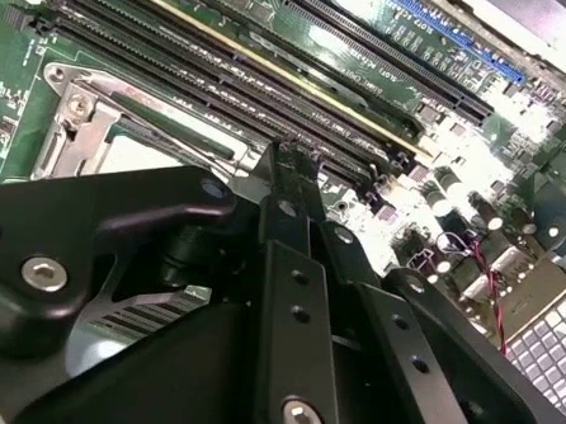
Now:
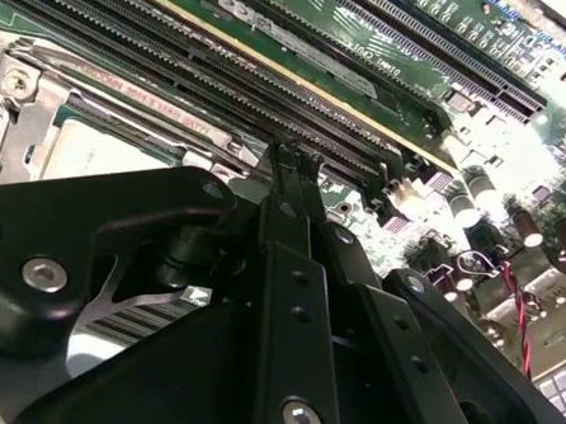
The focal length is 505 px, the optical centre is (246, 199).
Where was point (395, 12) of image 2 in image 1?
[377, 42]
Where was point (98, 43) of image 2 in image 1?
[147, 73]
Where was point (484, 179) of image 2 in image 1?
[452, 176]
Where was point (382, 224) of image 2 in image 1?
[374, 213]
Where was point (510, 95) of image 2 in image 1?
[467, 104]
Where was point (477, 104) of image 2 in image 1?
[442, 114]
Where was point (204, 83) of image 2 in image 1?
[230, 103]
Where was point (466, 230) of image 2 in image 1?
[441, 218]
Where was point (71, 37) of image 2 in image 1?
[125, 68]
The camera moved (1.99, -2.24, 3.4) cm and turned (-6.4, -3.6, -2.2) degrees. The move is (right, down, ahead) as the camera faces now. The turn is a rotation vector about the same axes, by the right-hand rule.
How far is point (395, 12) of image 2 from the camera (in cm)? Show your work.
In image 1: (377, 42)
Lens distortion: small
With the camera's turn undone = (377, 42) rotated by (6.4, 3.6, 2.2) degrees = (425, -20)
Parallax in y = -20 − 12 = -32 px
Pixels from centre = -20 − 199 = -219 px
Depth = (focal length × move down − pixels from centre × move ahead) / parallax = (505 × (-2.24) − (-219) × 3.4) / (-32) = (-1131.2 − (-744.6)) / (-32) = -386.6 / (-32) = 12.1 cm
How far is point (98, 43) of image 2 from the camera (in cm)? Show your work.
In image 1: (147, 73)
Lens distortion: small
With the camera's turn undone = (147, 73) rotated by (6.4, 3.6, 2.2) degrees = (183, 9)
Parallax in x = 183 − 98 = 85 px
Pixels from centre = 183 − 246 = -63 px
Depth = (focal length × move right − pixels from centre × move ahead) / parallax = (505 × 1.99 − (-63) × 3.4) / 85 = (1004.95 − (-214.2)) / 85 = 1219.15 / 85 = 14.3 cm
